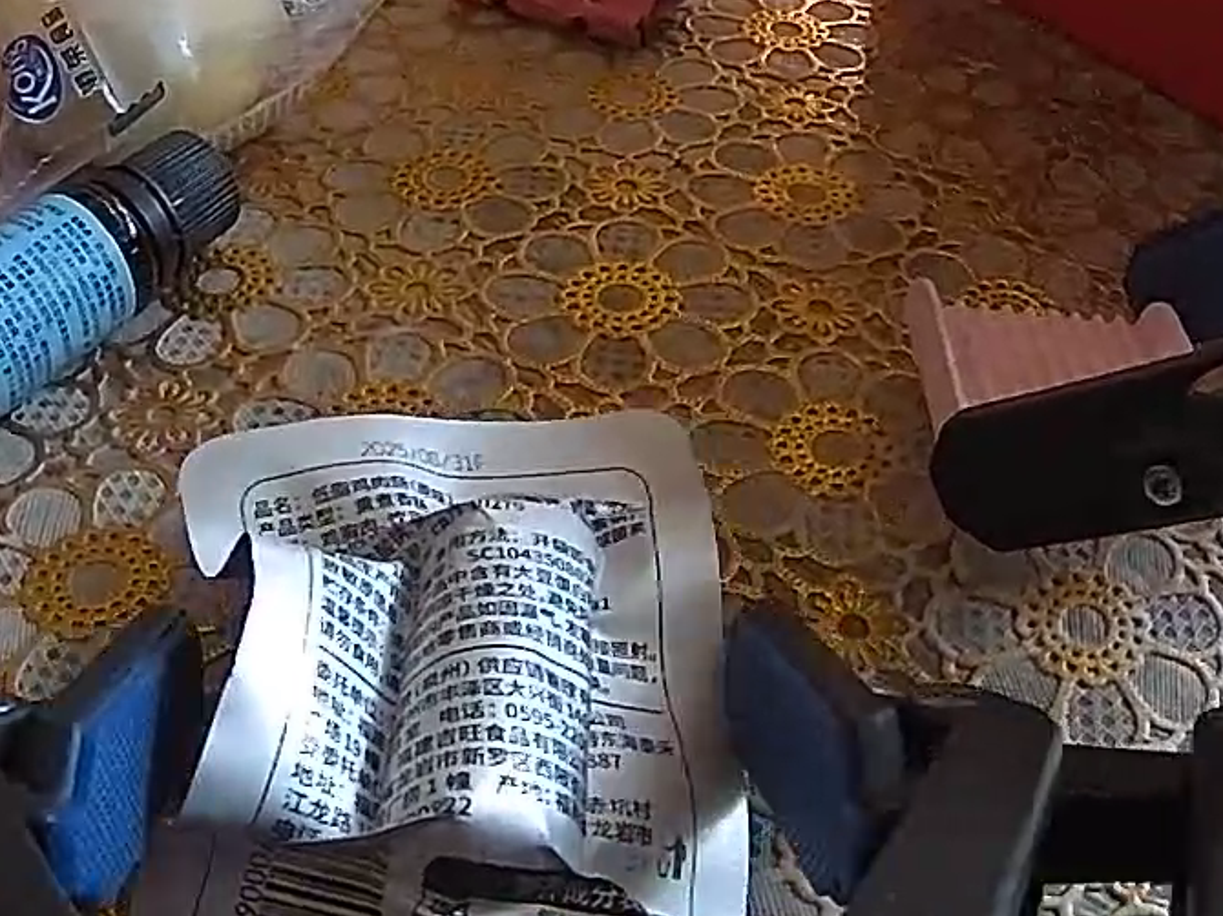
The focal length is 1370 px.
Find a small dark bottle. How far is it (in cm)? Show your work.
Position in the image: (17, 305)
Edges: (14, 212), (105, 336)
Size in pixels = √((105 - 14)² + (336 - 212)²) = 154 px
Real size ≈ 2.4 cm
Distance = focal length · real size / size in pixels = 1370 · 2.4 / 154 = 21.4 cm
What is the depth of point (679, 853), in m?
0.13
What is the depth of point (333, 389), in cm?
21.1
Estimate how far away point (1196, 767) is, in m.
0.08
